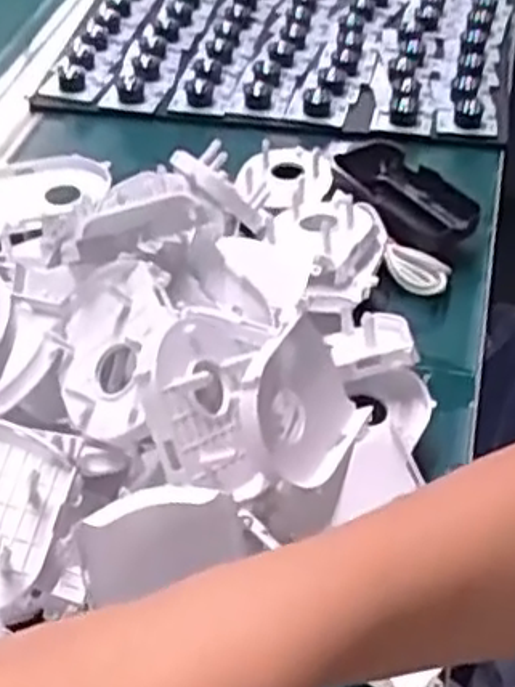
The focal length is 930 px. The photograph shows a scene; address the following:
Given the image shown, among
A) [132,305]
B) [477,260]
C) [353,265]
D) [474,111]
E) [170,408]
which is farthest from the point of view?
[474,111]

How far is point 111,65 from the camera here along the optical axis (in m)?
0.778

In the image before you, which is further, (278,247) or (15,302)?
(278,247)

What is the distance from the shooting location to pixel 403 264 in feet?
1.890

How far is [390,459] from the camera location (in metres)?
0.427

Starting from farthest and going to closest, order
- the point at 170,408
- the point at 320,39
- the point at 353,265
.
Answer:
the point at 320,39, the point at 353,265, the point at 170,408

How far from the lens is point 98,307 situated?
0.437m

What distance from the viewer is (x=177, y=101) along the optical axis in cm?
73.1

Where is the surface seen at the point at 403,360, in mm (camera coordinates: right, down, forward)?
(74, 9, 471)

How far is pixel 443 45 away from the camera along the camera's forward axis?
78.2 centimetres

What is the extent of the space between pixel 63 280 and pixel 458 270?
0.830 ft

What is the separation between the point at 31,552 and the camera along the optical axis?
1.194 ft

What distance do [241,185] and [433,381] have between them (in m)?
0.202

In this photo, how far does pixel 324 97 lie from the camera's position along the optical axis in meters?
0.717

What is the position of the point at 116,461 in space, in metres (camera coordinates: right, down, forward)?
(-0.063, 0.053, 0.415)

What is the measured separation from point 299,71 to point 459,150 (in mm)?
152

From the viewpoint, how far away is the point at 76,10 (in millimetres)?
816

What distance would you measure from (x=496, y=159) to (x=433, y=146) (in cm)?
4.7

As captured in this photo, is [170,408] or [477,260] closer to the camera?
[170,408]

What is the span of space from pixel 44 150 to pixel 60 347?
33.4 cm

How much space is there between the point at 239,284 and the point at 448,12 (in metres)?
0.460

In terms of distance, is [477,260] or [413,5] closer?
[477,260]

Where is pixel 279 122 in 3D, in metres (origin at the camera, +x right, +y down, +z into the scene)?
(0.017, -0.158, 0.707)
